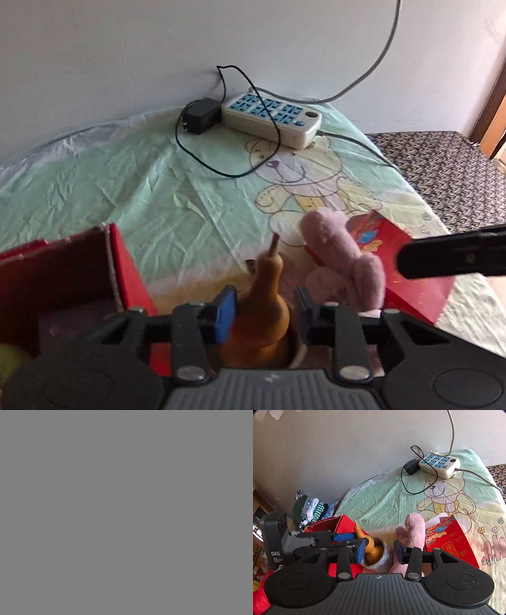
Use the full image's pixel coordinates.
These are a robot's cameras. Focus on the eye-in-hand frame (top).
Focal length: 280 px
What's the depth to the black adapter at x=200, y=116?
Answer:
42.9 cm
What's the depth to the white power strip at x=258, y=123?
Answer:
43.6 cm
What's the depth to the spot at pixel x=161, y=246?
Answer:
29.4 cm
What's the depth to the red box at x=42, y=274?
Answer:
14.4 cm
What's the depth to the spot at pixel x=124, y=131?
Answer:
43.9 cm
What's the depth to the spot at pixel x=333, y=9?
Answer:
44.4 cm
